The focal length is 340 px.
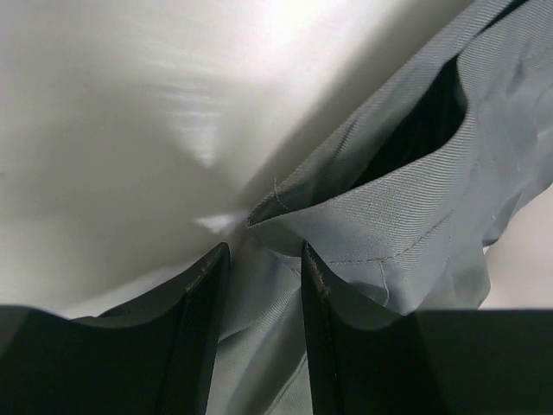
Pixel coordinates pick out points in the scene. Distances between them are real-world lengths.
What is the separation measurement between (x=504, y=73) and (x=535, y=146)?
93 millimetres

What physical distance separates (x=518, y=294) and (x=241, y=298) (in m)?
0.72

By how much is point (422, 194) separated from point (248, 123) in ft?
0.27

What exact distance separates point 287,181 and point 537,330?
11.4 centimetres

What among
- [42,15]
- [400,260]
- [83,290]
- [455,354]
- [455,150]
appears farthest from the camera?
[400,260]

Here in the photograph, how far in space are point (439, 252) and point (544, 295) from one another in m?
0.62

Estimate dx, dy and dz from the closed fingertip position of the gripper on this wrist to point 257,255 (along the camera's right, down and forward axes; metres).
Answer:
(-0.002, 0.004, 0.006)

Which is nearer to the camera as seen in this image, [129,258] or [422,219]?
[129,258]

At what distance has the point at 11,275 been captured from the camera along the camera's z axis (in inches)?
3.87

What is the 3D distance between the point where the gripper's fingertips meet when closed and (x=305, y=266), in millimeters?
33

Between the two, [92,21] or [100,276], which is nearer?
[92,21]

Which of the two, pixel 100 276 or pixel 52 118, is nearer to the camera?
pixel 52 118

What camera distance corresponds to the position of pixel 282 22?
0.12m

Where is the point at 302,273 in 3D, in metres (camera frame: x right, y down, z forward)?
(0.010, 0.023, 0.124)

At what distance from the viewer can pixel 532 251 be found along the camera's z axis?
2.067 ft

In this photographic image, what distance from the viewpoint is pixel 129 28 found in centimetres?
8.8

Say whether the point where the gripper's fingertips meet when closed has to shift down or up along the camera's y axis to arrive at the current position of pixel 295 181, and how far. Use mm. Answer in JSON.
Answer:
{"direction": "up", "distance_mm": 29}

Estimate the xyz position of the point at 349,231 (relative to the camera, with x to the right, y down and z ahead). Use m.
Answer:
(0.032, 0.009, 0.151)

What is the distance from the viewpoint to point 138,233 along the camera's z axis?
12.0 cm

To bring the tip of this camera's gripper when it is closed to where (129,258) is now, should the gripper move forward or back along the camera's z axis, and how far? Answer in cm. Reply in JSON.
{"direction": "back", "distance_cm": 2.7}

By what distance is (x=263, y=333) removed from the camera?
166mm

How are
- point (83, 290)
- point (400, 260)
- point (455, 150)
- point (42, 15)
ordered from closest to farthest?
1. point (42, 15)
2. point (83, 290)
3. point (455, 150)
4. point (400, 260)

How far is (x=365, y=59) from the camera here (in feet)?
0.51

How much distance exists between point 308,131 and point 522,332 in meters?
0.13

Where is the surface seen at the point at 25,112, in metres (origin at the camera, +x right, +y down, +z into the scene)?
(-0.062, -0.024, 0.082)

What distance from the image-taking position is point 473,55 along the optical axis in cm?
15.9

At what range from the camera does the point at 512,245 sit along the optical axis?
0.65m
